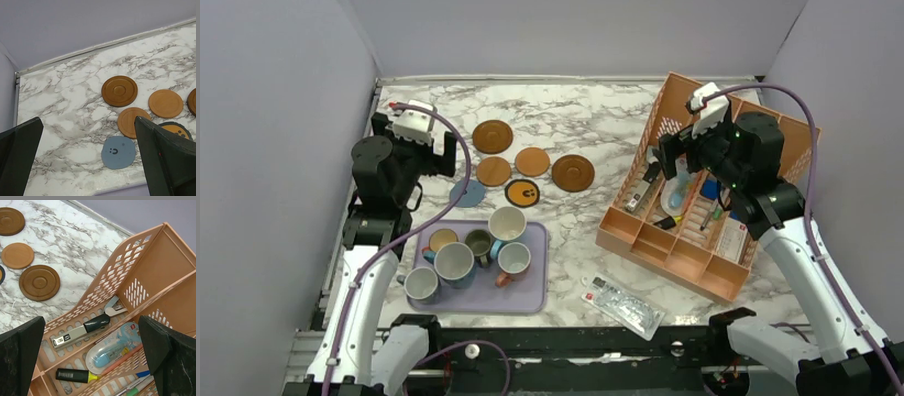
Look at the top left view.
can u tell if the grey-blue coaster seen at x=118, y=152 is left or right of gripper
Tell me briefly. Right.
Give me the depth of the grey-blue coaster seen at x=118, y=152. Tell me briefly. Depth: 40 cm.
